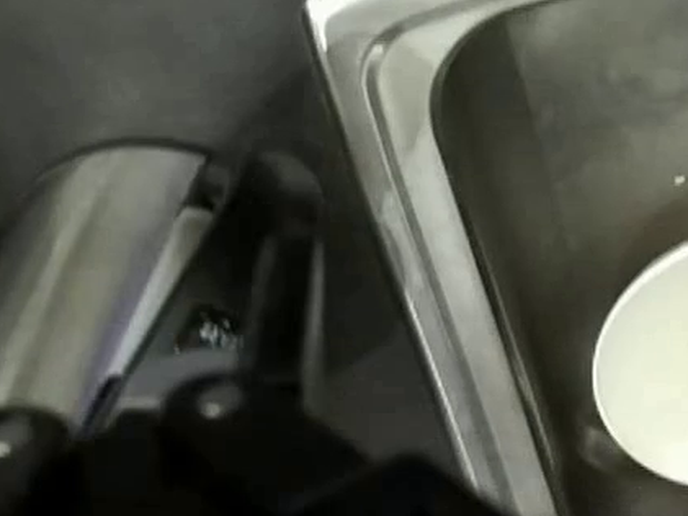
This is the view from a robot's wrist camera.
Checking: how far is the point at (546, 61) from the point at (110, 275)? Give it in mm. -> around 306mm
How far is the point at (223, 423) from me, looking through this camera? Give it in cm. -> around 11.3cm
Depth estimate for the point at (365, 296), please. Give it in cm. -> around 58.9cm
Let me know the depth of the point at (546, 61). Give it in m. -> around 0.679m
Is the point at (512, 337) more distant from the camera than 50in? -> no
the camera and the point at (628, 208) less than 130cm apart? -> yes
